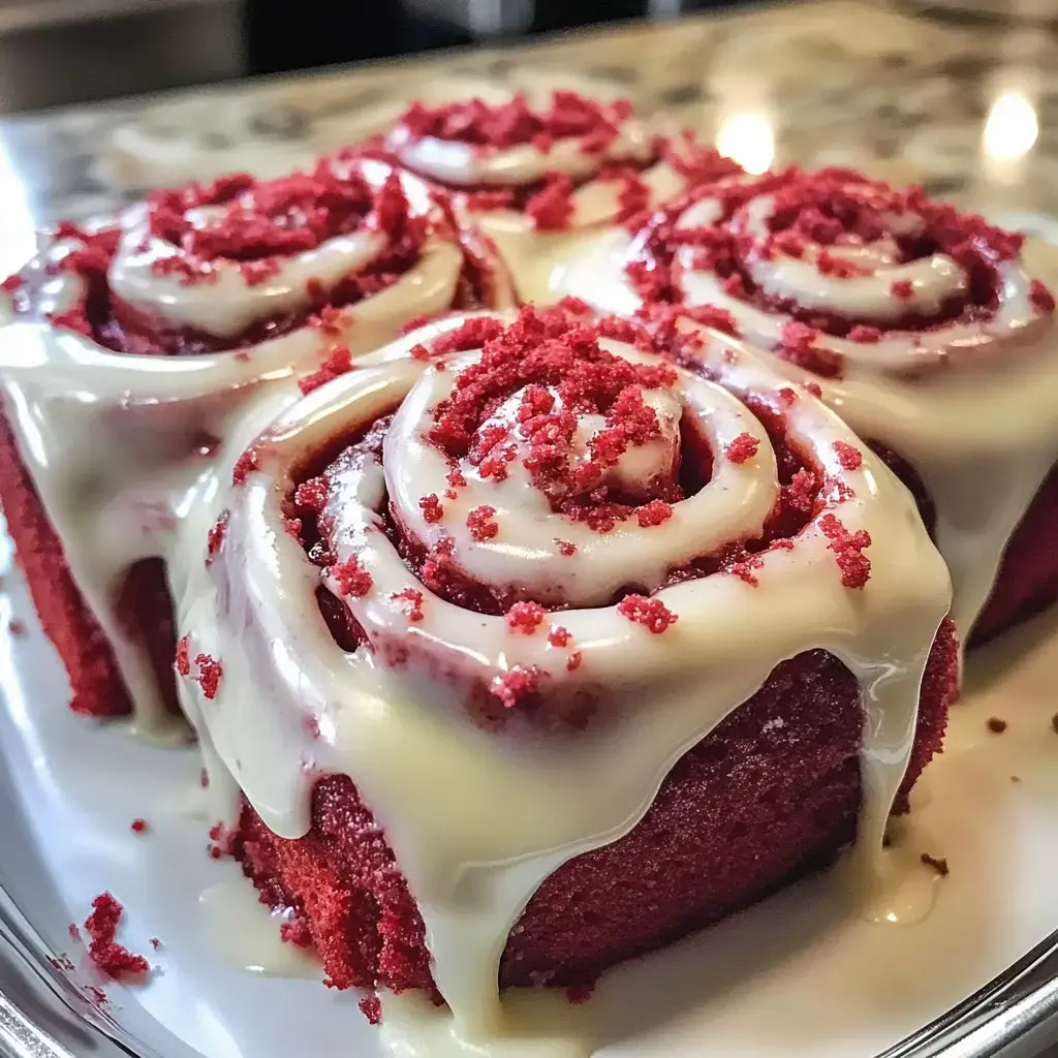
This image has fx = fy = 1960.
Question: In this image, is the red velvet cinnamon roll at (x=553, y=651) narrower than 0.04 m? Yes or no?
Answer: no

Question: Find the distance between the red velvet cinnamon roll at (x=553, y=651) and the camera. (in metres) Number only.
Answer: 0.221

